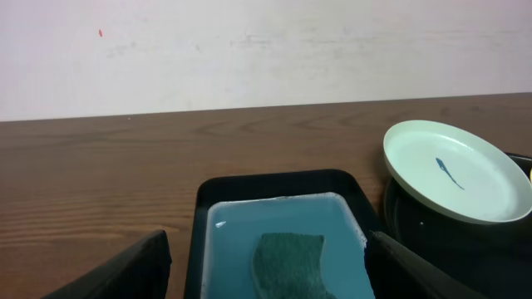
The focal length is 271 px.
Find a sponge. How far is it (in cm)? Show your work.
Position in the image: (289, 265)
Edge pixels: (253, 265), (320, 265)
Size in pixels = 320 - 253 = 67 px
Physical size: about 6.1 cm
Depth = focal length * physical size / size in pixels = 271 * 6.1 / 67 = 24.7 cm
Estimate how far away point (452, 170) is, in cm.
37.3
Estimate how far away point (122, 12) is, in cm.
49.1
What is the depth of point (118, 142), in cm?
48.2
